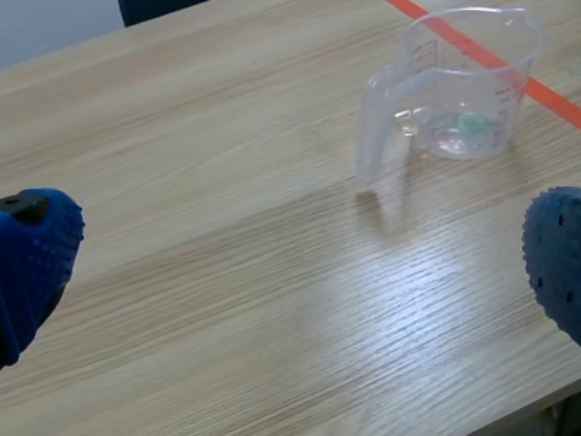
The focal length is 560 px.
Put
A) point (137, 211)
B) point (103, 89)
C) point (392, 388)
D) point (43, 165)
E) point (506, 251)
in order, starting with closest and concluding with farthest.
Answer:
point (392, 388), point (506, 251), point (137, 211), point (43, 165), point (103, 89)

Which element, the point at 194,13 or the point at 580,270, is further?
the point at 194,13

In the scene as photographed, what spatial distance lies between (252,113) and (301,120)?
48mm

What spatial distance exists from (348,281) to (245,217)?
98 millimetres

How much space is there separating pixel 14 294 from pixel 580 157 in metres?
0.415

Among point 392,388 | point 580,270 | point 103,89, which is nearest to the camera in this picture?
point 580,270

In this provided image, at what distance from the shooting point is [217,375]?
331mm

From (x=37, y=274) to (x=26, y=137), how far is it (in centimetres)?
49.8

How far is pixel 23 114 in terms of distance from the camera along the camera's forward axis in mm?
567

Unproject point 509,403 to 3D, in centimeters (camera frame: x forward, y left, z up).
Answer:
(29.8, -11.2, -9.6)

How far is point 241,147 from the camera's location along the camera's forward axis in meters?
0.478

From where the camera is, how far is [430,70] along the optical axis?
1.189 ft

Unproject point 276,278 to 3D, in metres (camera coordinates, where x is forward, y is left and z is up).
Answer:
(0.375, 0.010, -0.040)

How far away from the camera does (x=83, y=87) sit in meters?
0.589

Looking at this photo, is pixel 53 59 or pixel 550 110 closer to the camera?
pixel 550 110

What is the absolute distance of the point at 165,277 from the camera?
15.30 inches

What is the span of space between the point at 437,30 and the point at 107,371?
337mm

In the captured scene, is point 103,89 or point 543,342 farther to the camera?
point 103,89

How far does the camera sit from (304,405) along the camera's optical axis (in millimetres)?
312

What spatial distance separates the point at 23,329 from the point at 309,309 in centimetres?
26.8

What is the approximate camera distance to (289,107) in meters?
0.509

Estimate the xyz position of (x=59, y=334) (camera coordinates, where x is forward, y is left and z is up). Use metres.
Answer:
(0.366, 0.154, -0.077)

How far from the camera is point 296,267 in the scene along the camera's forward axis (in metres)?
0.380
